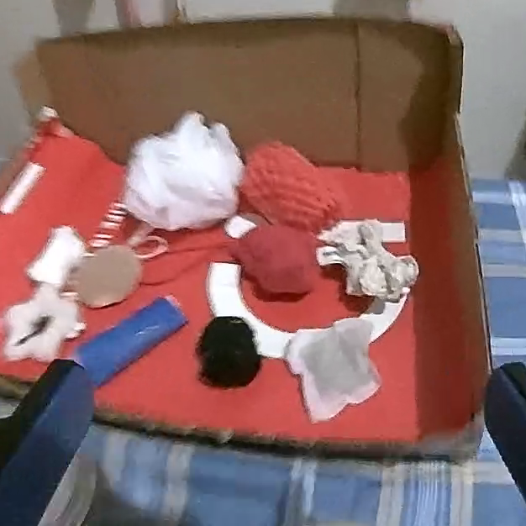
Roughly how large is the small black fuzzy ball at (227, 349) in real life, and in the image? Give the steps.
True size ≈ 4.2 cm
Endpoints: (223, 316), (233, 386)
Apparent size = sqrt((233 - 223)^2 + (386 - 316)^2) = 71 px
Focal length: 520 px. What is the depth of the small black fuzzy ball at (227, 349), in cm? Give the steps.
Distance = focal length * true size / apparent size = 520 * 4.2 / 71 = 30.8 cm
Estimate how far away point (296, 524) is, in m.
0.23
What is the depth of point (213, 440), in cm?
26.1
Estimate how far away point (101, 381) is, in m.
0.29
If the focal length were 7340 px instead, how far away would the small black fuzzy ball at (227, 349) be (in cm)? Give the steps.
Distance = focal length * true size / apparent size = 7340 * 4.2 / 71 = 434.2 cm
